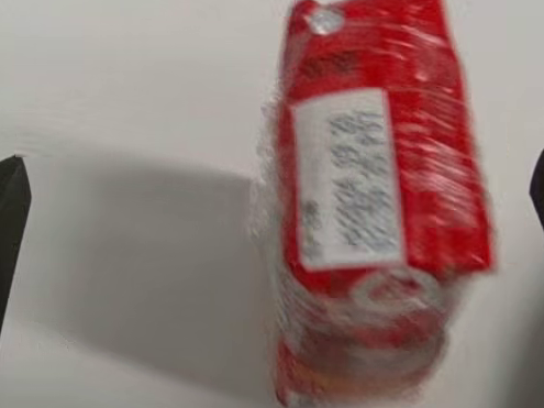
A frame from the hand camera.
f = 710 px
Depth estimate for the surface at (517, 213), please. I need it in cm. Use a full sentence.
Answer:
The range from the camera to the surface at (517, 213) is 20.0 centimeters.
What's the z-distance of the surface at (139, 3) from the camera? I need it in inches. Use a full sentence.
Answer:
The range from the camera to the surface at (139, 3) is 9.4 inches.
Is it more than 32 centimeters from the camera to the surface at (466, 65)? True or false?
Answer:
False.
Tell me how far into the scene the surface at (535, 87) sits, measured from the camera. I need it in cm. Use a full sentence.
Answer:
Seen from the camera, the surface at (535, 87) lies at a depth of 21.9 centimeters.
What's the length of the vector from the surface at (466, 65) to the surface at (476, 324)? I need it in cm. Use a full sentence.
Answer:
Measured in 3D, the distance from the surface at (466, 65) to the surface at (476, 324) is 8.3 centimeters.
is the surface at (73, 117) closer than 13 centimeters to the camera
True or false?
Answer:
False.
